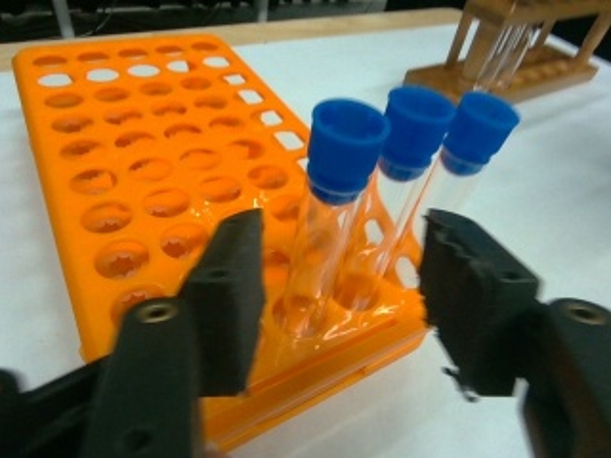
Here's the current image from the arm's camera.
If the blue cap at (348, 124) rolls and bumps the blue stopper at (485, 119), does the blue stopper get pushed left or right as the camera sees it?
right

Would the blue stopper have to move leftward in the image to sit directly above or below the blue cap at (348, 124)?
yes

